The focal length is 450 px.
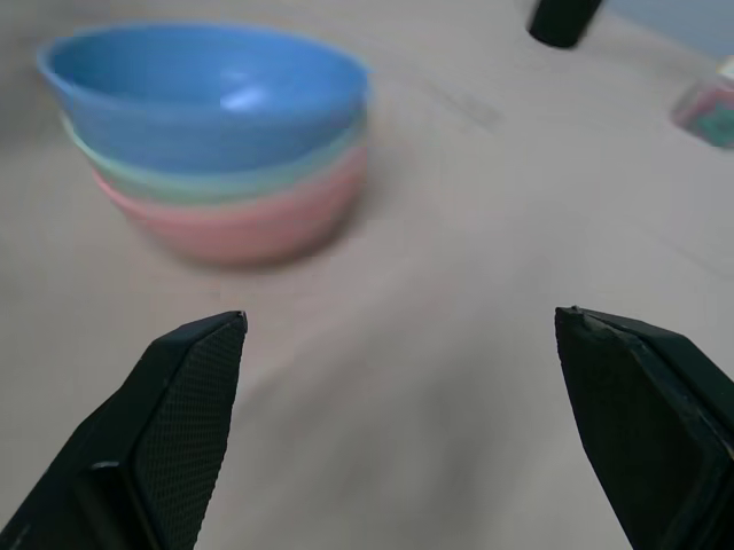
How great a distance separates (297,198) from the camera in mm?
200

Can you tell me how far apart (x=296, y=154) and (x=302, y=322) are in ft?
0.292

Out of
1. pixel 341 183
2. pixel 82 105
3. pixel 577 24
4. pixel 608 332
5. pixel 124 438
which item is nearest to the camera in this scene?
pixel 124 438

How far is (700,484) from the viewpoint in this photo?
2.24 inches

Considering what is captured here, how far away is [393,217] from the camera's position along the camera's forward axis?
29.2 cm

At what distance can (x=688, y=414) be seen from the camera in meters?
0.060

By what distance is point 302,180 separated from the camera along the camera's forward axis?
0.638 ft

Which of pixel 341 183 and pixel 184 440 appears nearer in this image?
pixel 184 440

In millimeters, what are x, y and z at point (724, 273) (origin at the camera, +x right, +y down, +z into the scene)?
(259, -1, 317)

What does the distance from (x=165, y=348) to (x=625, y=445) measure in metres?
0.077

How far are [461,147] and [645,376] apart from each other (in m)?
0.313

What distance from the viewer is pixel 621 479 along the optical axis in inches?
2.89

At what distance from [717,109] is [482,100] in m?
0.222

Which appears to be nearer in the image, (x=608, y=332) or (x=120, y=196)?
(x=608, y=332)

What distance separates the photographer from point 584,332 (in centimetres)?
8.8

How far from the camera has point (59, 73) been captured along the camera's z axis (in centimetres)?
18.2

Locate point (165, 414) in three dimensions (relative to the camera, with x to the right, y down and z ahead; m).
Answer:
(-0.027, 0.020, 0.063)

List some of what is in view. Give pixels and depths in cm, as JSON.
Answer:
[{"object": "green bowl", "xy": [218, 181], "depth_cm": 17.7}, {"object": "pink bowl", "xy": [240, 218], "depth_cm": 19.5}]
